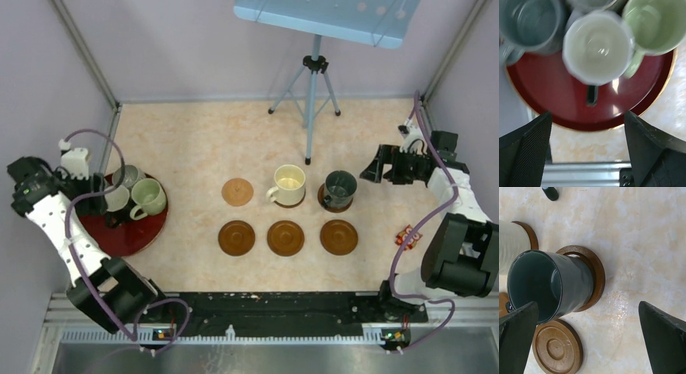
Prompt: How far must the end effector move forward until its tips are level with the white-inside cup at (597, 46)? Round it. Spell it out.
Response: ten centimetres

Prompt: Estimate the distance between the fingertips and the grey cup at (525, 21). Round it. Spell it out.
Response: twenty-four centimetres

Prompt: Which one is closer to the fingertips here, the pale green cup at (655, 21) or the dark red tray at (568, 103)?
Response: the dark red tray

